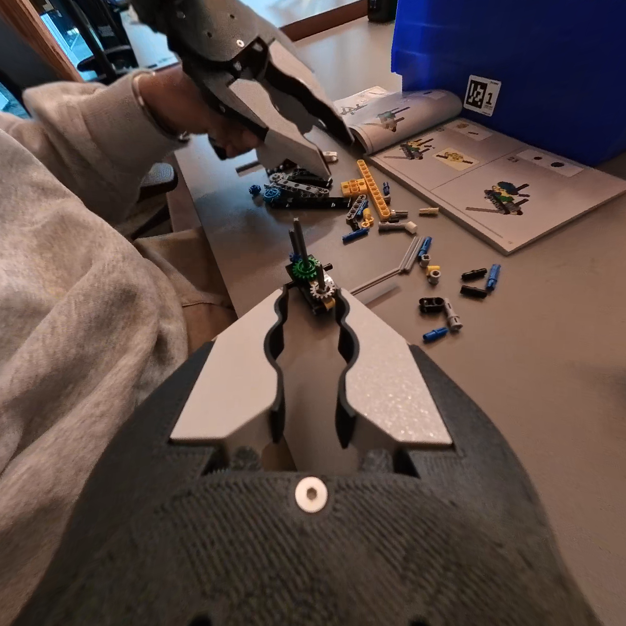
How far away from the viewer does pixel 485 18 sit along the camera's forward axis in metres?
0.242

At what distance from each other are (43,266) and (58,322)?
61mm

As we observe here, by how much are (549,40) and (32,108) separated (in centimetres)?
45.4

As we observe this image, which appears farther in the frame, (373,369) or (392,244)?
(392,244)

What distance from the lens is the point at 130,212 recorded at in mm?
1468

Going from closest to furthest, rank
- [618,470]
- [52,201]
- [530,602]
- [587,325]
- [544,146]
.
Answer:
[530,602]
[618,470]
[587,325]
[52,201]
[544,146]

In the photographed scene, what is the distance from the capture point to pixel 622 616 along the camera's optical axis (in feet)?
0.323

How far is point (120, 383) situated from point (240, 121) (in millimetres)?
211

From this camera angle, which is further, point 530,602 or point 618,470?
point 618,470

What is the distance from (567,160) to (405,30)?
24.8 cm

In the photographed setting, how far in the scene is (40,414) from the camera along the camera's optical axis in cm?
13.3

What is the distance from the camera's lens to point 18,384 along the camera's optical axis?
123mm

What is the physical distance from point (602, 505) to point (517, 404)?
0.047 meters

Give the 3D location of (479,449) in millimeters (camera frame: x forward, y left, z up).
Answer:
(62, -39, -32)

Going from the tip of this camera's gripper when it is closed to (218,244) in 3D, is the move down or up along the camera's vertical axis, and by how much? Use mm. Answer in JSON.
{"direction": "up", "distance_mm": 54}

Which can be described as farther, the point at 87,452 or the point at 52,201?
the point at 52,201

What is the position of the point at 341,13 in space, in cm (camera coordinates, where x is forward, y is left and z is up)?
(68.1, -7.5, 77.7)

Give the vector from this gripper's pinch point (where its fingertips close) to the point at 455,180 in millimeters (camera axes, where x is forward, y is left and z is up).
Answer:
(99, -137, 113)

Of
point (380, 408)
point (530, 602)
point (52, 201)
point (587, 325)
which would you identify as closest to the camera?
point (530, 602)

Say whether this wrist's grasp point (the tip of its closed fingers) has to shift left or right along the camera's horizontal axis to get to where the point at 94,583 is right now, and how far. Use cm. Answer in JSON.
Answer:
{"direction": "left", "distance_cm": 3.3}

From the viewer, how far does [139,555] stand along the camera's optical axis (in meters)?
0.042

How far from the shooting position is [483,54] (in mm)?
259

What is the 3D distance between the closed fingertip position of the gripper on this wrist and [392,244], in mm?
108

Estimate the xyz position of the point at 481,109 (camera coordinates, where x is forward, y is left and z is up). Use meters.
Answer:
(0.290, -0.186, 0.225)

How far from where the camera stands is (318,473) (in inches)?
5.54

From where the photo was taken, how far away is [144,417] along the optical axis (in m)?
0.068

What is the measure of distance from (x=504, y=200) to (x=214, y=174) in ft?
1.087
